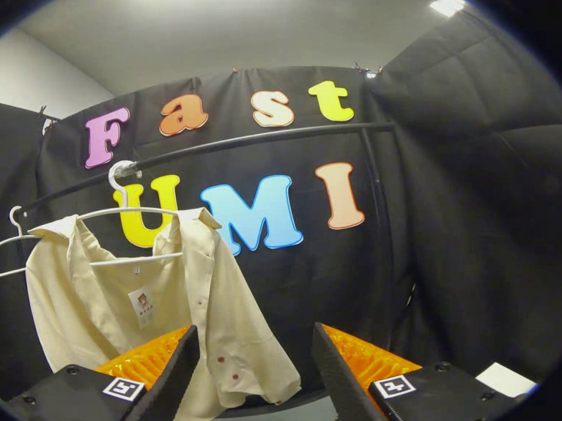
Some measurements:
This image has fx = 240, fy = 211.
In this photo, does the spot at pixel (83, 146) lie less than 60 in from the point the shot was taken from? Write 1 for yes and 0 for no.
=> 1
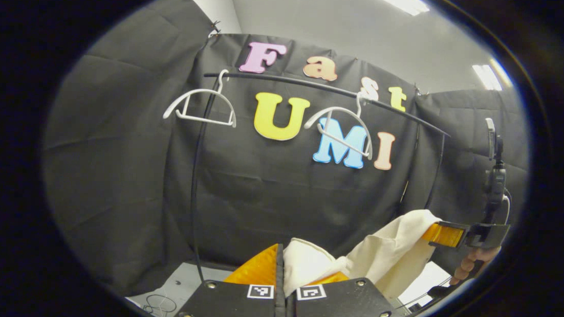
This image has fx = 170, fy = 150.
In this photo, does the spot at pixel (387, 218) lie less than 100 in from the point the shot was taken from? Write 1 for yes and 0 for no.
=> 1
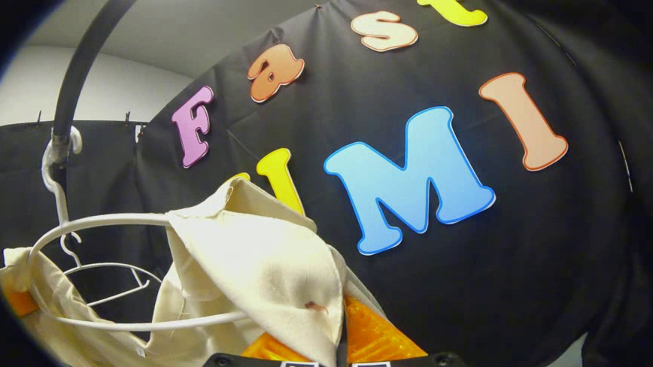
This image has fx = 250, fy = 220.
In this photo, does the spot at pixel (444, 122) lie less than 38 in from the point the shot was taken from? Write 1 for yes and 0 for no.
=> 1
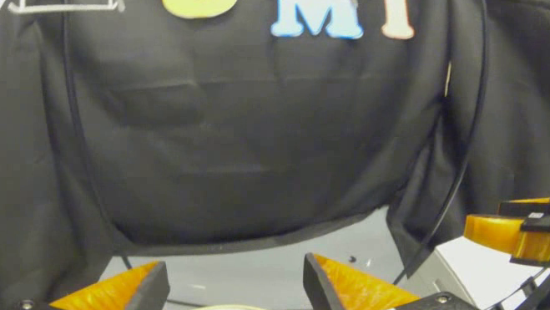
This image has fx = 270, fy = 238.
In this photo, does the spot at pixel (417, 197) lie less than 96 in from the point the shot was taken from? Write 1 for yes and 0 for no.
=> 1
